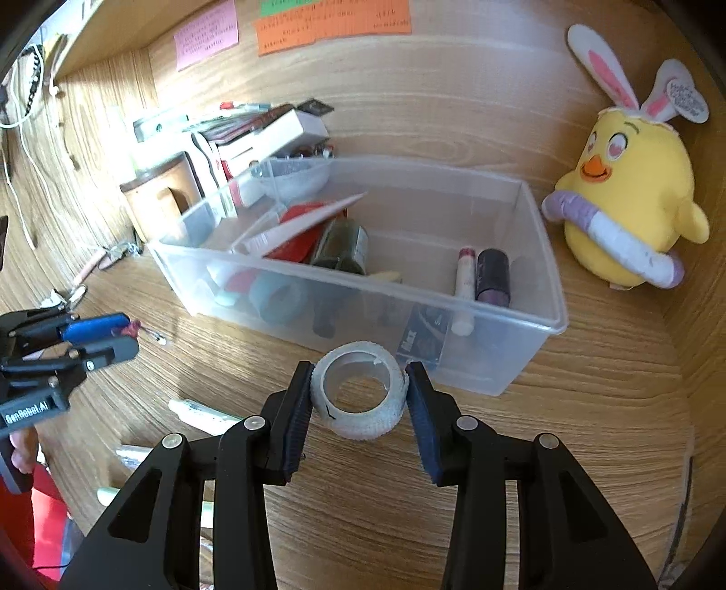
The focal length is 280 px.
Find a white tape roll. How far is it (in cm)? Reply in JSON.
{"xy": [356, 359], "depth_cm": 11.5}
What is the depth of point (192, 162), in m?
0.262
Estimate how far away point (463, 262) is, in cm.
21.0
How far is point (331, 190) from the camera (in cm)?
26.2
